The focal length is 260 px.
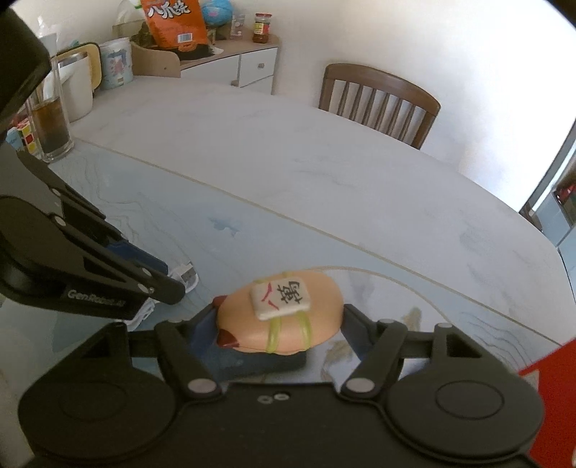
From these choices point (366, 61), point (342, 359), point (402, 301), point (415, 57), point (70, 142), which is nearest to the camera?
point (342, 359)

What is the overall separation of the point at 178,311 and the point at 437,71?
1.107 meters

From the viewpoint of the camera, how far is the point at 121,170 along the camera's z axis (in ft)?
0.945

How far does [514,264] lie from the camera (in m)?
0.288

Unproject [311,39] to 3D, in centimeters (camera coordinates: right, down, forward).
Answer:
(11.6, -83.5, 83.8)

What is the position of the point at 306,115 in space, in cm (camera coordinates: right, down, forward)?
(4.3, -23.9, 44.3)

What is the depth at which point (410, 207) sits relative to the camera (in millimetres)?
318

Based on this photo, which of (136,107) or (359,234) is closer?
(359,234)

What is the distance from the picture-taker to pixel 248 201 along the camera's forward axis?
0.280m

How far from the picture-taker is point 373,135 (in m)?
0.433

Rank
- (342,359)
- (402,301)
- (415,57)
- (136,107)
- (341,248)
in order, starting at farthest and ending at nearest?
(415,57), (136,107), (341,248), (402,301), (342,359)

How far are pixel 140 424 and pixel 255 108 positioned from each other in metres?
0.486

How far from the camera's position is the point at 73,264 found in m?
0.079

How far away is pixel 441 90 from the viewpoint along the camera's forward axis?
2.524ft

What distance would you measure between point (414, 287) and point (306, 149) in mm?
237

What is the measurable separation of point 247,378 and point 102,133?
0.435 meters

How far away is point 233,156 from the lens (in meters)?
0.329

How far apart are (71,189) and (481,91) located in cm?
118.8

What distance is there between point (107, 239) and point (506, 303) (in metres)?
0.413

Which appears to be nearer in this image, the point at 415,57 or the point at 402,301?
the point at 402,301

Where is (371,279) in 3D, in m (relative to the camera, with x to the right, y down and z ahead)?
(0.082, 0.029, 0.239)

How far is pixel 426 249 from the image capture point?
0.275 metres
